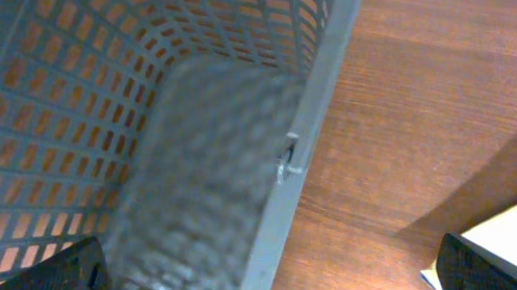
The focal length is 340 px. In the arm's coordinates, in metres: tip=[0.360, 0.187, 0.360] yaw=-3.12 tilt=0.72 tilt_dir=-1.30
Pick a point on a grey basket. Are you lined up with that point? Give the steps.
Grey basket: at (144, 57)
Where the gripper would land if it went straight down: (331, 224)
Error right in the picture ≈ -0.238 m
Error up in the picture ≈ 0.218 m
Picture right, in the arm's axes = (cos(yaw), sin(yaw)) = (cos(-3.12), sin(-3.12)) = (-1.000, -0.022)
Picture up, in the arm's axes = (-sin(yaw), cos(yaw)) = (0.022, -1.000)
Move = error right × picture right + error up × picture up = -0.238 × (-1.000, -0.022) + 0.218 × (0.022, -1.000) = (0.243, -0.213) m
Goal = tip + move = (0.360, 0.187) + (0.243, -0.213) = (0.603, -0.026) m
Length of the move = √(0.243² + (-0.213)²) = 0.323 m
Lined up (within 0.02 m)? 0.323 ≥ 0.02, so no
